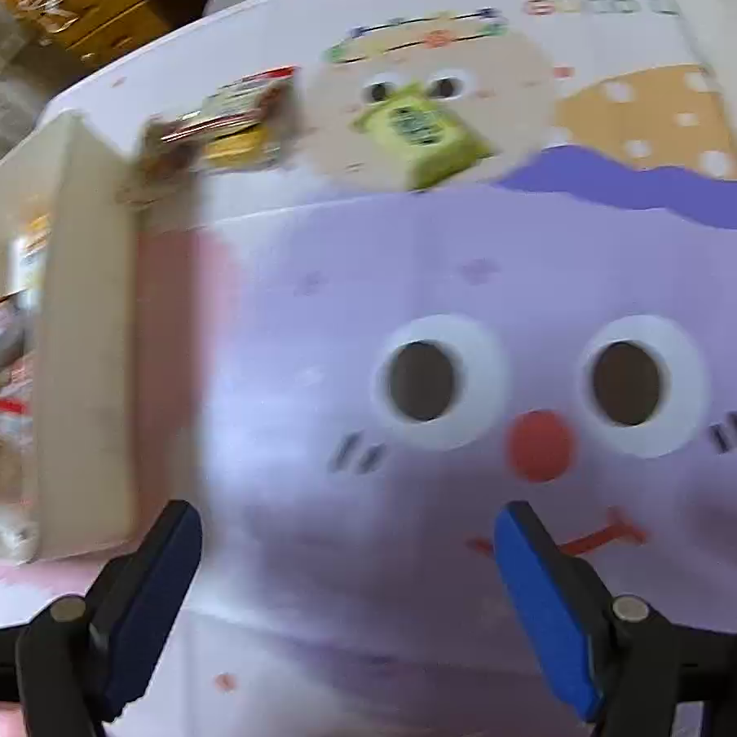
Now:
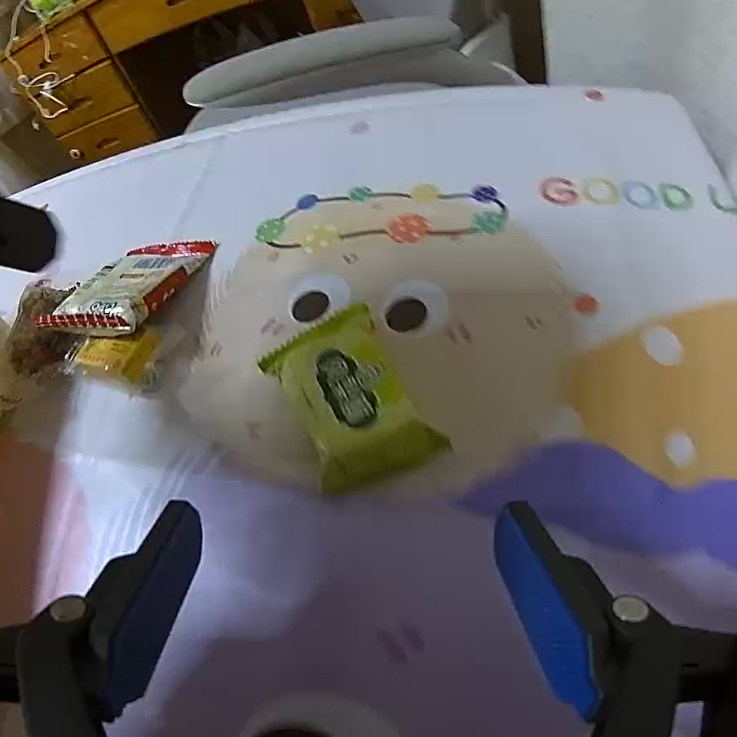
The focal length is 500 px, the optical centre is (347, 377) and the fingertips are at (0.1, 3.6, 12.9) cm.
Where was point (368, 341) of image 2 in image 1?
[424, 102]
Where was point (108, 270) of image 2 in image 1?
[214, 97]
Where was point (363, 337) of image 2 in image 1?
[419, 101]
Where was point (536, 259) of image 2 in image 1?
[529, 48]
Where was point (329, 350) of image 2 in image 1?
[398, 109]
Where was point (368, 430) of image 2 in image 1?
[438, 143]
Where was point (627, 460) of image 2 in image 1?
[602, 154]
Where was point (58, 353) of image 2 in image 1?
[183, 160]
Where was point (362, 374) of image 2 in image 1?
[424, 118]
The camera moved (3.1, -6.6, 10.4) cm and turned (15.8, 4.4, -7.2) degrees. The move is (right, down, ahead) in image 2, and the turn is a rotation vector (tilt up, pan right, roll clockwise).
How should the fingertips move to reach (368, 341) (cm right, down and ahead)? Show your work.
Match in image 1: (424, 102)
Lens distortion: too large to triangulate
Estimated depth ~ 19.1 cm
Right of the camera = (x - centre x) * depth / focal length = (368 - 347) * 19.1 / 500 = 0.8 cm
Down from the camera = (y - centre y) * depth / focal length = (341 - 377) * 19.1 / 500 = -1.4 cm
From the fingertips = (right, down, depth) - fingertips = (0.8, -1.4, 19.1) - (0.1, 3.6, 12.9) = (0.7, -5.0, 6.2) cm
Between the fingers? no
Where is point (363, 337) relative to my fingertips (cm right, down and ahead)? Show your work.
Match in image 1: (419, 101)
Lens distortion: too large to triangulate
Estimated depth ~ 19.2 cm
Right of the camera = (x - centre x) * depth / focal length = (363 - 347) * 19.2 / 500 = 0.6 cm
Down from the camera = (y - centre y) * depth / focal length = (337 - 377) * 19.2 / 500 = -1.5 cm
From the fingertips = (right, down, depth) - fingertips = (0.6, -1.5, 19.2) - (0.1, 3.6, 12.9) = (0.5, -5.1, 6.3) cm
Between the fingers? no
